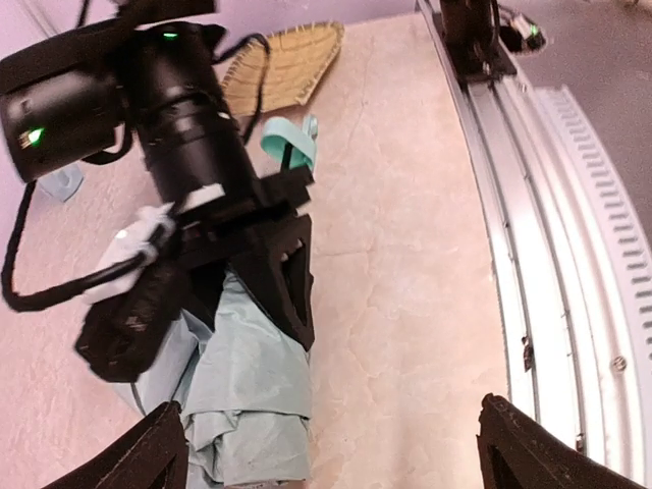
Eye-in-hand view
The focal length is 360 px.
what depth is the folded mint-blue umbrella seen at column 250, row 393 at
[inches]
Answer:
~5.9 inches
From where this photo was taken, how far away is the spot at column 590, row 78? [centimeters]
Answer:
~28.9 centimeters
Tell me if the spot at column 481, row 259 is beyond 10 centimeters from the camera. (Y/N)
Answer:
Y
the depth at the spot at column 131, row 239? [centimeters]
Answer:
~12.4 centimeters
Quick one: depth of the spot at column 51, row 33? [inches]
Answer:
~20.9 inches
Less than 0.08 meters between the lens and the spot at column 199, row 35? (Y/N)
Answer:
N
